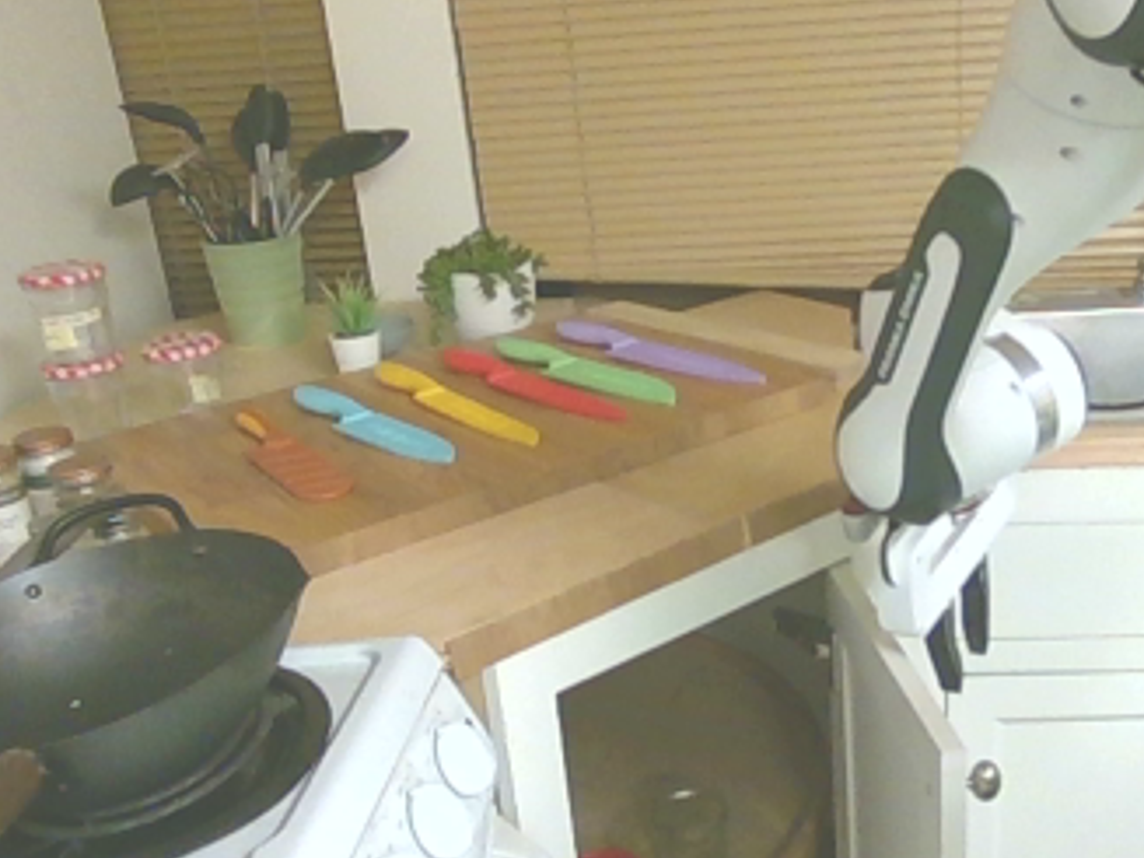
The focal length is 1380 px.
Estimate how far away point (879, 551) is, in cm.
99.6
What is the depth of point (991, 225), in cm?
76.1
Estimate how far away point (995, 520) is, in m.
1.12
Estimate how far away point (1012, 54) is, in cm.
75.3
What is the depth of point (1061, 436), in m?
0.93
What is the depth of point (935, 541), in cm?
103.9
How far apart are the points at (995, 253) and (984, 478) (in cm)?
18.4
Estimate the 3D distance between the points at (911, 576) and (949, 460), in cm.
15.7
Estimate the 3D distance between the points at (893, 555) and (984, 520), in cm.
13.1
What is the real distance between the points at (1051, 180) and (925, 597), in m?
0.37
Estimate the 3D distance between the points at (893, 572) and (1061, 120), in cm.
38.0
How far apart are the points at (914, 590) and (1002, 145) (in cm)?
36.3
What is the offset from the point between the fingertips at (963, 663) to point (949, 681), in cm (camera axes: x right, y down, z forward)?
-1.7, 1.0, -3.3
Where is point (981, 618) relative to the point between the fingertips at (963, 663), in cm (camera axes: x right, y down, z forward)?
1.5, -3.8, 0.1
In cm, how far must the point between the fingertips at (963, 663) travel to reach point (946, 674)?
4.2
